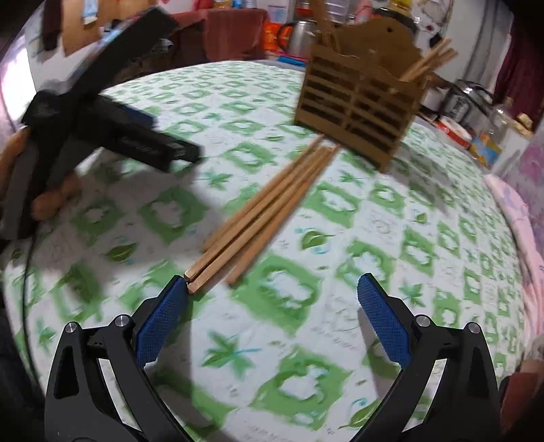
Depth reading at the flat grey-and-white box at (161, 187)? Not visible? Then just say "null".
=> null
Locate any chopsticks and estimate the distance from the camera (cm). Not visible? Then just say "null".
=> (268, 207), 16.3 centimetres
